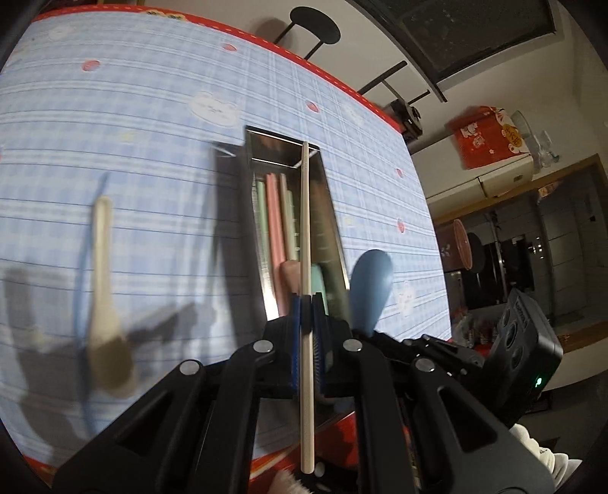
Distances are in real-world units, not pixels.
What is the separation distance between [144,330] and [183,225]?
0.091m

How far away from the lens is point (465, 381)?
136 millimetres

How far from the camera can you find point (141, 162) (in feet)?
0.526

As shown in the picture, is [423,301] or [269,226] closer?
[269,226]

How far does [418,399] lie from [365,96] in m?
1.654

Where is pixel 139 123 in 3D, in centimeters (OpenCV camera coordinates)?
(-15.9, -11.6, 16.3)

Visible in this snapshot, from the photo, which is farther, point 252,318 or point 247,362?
point 252,318

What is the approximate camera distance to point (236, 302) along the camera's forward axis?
0.619 ft

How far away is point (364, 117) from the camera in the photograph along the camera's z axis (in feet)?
1.566

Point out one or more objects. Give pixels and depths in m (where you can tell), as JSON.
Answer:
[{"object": "green spoon", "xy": [317, 277], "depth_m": 0.231}, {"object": "cream chopstick", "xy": [304, 227]}, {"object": "steel tray", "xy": [250, 182], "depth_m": 0.183}, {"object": "blue chopstick", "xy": [86, 243]}, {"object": "cream spoon", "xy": [102, 288]}, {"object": "red box", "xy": [490, 137], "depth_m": 1.199}]

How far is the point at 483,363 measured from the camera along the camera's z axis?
0.456 feet

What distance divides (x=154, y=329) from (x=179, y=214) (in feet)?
0.312

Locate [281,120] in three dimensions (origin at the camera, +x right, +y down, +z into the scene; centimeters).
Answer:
(-3.2, -16.9, 28.9)

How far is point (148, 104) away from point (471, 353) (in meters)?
0.407

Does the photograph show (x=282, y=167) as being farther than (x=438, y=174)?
No

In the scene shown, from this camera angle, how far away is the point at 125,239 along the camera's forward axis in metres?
0.141

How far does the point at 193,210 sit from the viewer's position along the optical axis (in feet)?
0.607

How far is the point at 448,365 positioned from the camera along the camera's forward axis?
153 millimetres
